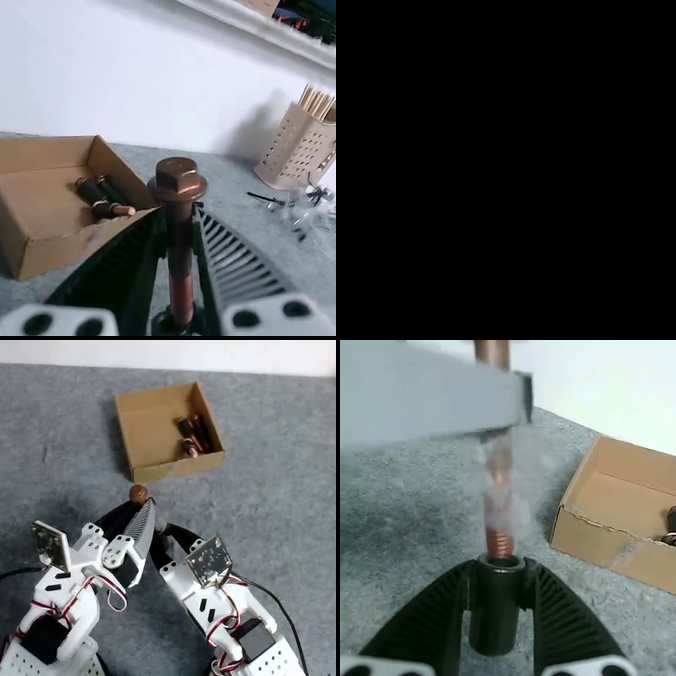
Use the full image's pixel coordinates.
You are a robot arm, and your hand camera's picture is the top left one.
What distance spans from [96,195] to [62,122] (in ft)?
0.551

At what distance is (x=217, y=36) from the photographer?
20.05 inches

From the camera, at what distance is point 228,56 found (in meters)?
0.538

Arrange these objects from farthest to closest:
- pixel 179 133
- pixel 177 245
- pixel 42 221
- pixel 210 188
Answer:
pixel 179 133
pixel 210 188
pixel 42 221
pixel 177 245

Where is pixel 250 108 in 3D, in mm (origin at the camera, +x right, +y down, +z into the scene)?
(167, -119, 629)

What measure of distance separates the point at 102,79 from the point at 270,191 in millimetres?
367

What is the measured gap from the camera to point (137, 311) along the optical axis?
86 mm

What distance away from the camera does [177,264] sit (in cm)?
12.5

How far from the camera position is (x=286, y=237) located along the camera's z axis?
0.478 meters

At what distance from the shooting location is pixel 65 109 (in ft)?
1.560

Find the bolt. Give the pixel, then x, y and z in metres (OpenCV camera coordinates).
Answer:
(176, 183), at (0.003, 0.005, 0.106)

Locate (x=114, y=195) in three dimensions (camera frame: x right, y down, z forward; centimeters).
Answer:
(-6.5, 3.3, 38.6)

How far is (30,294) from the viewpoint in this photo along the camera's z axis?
0.859 ft

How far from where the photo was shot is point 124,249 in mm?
106

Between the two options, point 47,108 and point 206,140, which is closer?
point 47,108

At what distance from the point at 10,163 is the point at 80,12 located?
209 mm

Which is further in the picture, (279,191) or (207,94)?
(279,191)

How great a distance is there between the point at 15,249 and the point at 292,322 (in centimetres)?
24.4
